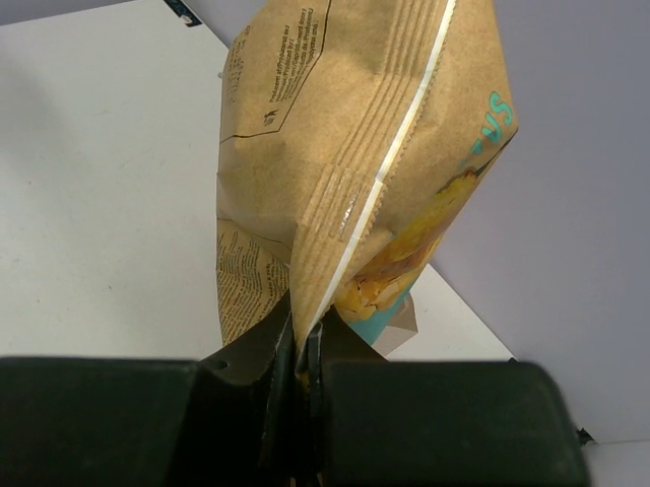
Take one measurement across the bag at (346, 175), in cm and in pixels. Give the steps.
Actual size ≈ 9.0 cm
Opposite edges: (217, 175), (484, 175)
Size in pixels = 484 - 217 = 267 px
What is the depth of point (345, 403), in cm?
3.2
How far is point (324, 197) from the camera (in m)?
0.095
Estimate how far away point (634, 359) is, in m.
0.491
